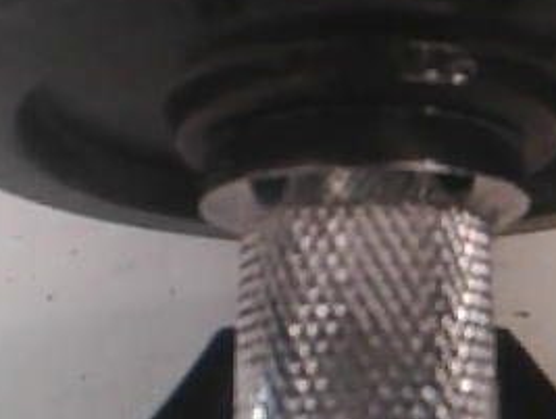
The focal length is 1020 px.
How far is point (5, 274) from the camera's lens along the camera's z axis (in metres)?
0.170

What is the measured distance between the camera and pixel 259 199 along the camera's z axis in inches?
3.52

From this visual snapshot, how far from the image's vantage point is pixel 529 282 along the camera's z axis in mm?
156

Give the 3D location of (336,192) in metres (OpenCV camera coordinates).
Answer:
(0.005, -0.001, 0.087)

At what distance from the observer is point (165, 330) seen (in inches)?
6.32

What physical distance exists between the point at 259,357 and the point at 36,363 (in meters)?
0.083

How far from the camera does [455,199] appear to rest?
0.290 ft

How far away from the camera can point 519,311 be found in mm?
155

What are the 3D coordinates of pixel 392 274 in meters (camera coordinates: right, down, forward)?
(0.010, 0.005, 0.087)

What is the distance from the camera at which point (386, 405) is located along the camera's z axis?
3.41 inches

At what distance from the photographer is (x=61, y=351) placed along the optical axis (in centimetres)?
16.5

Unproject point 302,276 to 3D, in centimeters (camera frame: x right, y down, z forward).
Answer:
(0.2, 0.6, 8.9)

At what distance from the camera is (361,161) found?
84 millimetres

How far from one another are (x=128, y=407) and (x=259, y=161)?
8.3cm

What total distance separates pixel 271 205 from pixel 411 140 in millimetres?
14
